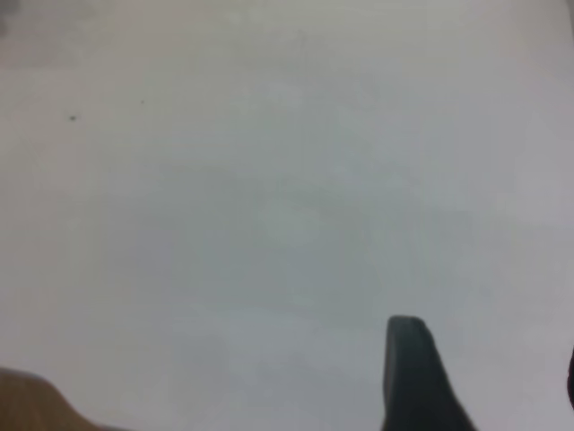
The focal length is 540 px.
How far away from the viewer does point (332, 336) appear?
440 mm

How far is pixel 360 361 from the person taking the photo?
43.1cm

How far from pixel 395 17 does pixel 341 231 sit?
11.91 inches

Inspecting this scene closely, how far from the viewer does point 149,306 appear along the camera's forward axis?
0.45m

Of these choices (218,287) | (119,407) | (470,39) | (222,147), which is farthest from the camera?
(470,39)

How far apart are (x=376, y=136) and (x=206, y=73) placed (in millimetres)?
192

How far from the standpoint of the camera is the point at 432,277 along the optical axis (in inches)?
18.57

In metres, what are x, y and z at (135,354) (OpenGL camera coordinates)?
(-0.113, -0.104, -0.424)

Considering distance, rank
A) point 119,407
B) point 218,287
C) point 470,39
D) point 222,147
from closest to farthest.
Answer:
1. point 119,407
2. point 218,287
3. point 222,147
4. point 470,39

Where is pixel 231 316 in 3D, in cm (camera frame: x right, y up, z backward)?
(-4.1, -7.8, -44.4)

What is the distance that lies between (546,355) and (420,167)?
200mm

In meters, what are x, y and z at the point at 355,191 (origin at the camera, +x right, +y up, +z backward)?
(0.069, 0.027, -0.514)

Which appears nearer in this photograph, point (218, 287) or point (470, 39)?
point (218, 287)

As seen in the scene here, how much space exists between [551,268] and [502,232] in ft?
0.16

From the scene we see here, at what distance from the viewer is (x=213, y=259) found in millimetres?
470

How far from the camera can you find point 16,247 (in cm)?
46.6

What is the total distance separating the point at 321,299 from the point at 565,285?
0.21 m

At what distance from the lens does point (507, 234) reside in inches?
19.61

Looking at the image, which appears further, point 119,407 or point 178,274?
point 178,274

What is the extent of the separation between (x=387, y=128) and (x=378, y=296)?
18.7cm

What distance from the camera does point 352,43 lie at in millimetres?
618

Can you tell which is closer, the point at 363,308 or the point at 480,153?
the point at 363,308

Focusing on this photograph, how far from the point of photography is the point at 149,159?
0.52m
